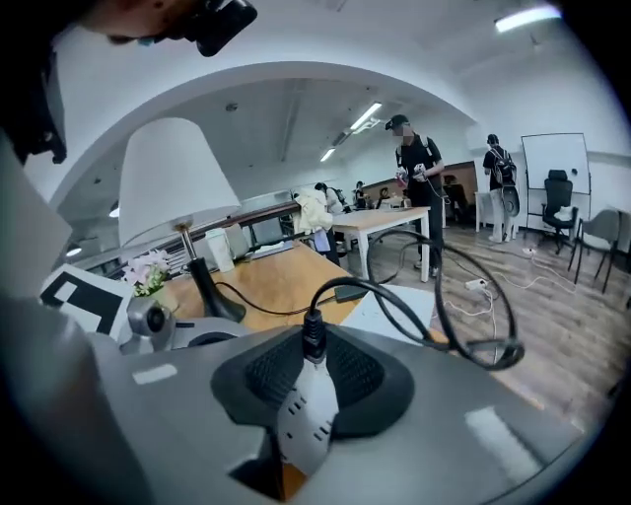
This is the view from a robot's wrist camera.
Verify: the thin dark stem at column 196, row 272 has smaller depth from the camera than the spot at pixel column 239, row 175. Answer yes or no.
Yes.
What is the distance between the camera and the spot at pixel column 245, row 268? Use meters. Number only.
0.573
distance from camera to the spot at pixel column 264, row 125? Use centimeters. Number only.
289.4
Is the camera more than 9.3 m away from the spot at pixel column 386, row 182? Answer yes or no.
No.
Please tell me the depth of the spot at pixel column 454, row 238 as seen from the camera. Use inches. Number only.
78.6
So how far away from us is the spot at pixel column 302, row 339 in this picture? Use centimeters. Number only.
10.0
